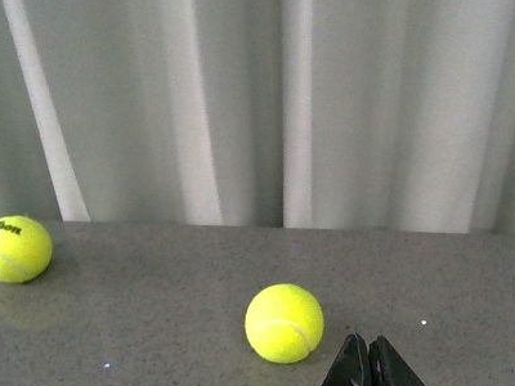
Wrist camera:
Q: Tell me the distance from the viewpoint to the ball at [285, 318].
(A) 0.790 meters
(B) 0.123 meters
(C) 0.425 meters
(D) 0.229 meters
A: C
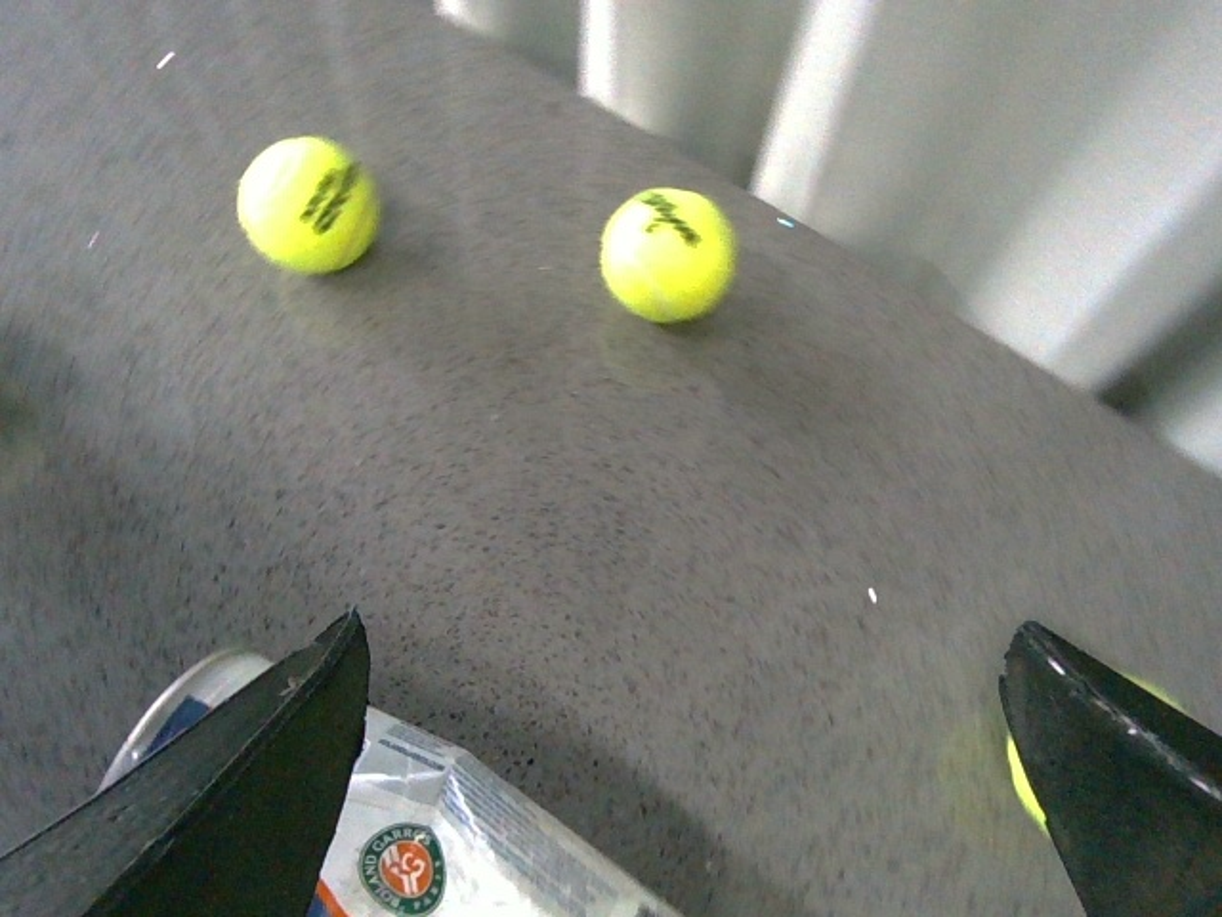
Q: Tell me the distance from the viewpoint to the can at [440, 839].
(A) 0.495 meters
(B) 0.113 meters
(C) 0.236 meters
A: C
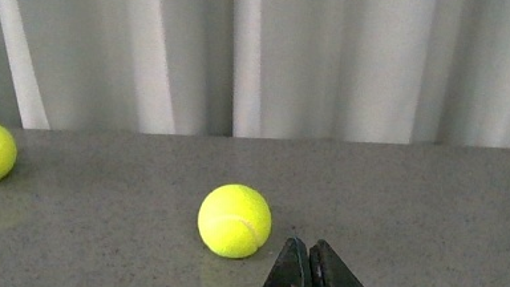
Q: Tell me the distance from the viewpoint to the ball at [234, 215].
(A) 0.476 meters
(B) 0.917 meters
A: A
